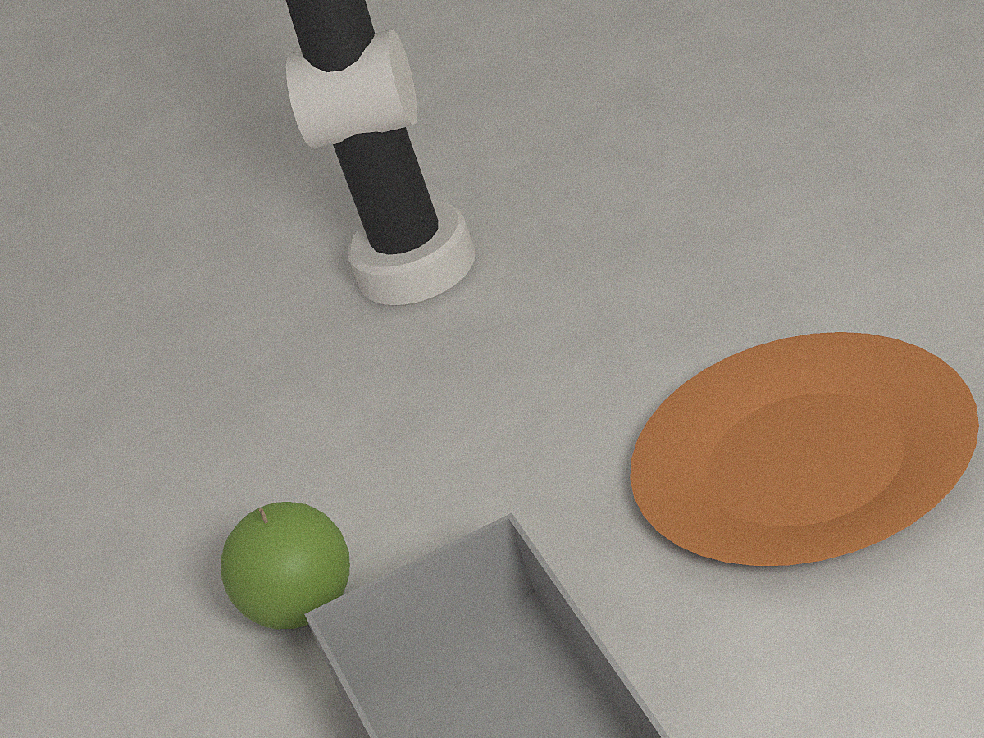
* **distance camera to the point at (758,121):** 1.72 m
* **distance camera to the plate near (804,448):** 1.42 m
* **distance camera to the point at (284,122):** 1.92 m
